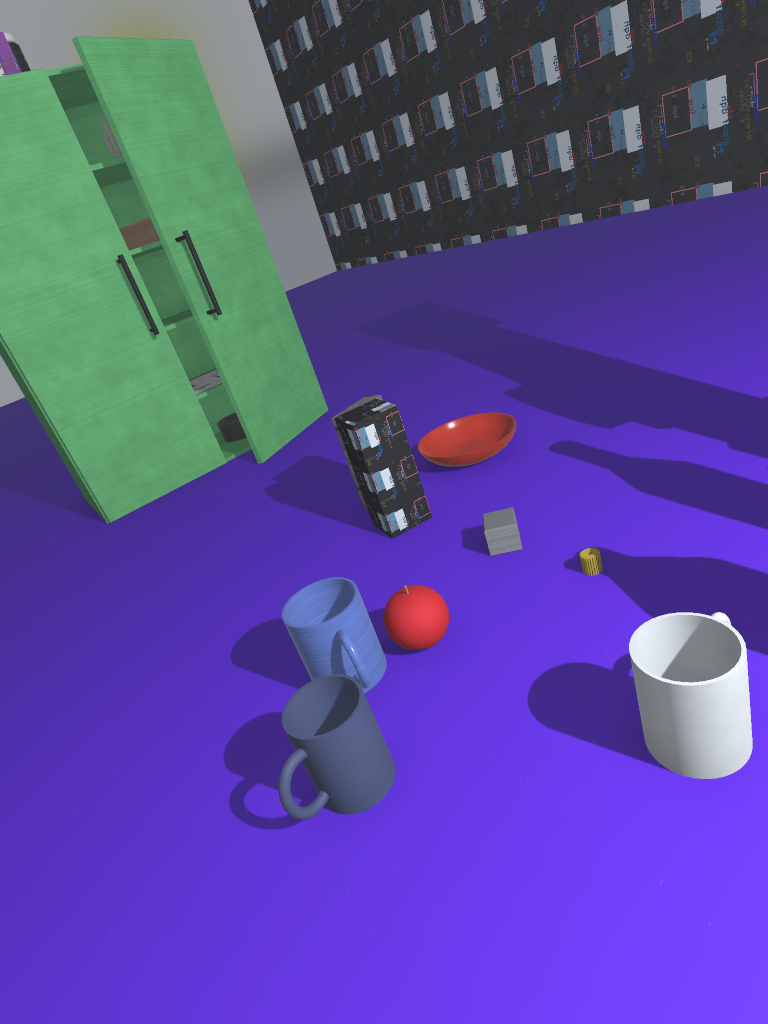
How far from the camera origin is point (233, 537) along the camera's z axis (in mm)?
1139

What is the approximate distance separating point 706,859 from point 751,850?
0.098 feet

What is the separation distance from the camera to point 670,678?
525 millimetres

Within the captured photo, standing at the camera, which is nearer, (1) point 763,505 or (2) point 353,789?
(2) point 353,789

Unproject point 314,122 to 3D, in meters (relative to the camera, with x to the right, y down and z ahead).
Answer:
(-0.519, -2.907, 4.665)

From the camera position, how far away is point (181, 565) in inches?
43.42

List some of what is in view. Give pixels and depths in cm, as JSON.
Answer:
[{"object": "mug", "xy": [335, 632], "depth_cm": 63.4}]

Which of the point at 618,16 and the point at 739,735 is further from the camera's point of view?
the point at 618,16

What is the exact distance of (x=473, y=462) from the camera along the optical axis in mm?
1061

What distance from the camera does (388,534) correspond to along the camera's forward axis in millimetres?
959

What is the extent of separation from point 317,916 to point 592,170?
11.552ft

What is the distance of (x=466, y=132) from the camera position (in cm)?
362.8

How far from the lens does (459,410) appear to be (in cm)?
135.8

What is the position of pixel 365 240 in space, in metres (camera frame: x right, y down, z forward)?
(-0.145, -2.122, 4.886)

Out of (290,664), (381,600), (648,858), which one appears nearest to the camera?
(648,858)

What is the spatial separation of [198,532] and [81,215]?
68.6 cm

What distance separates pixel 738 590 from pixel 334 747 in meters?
0.434

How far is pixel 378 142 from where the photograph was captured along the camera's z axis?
4238 mm
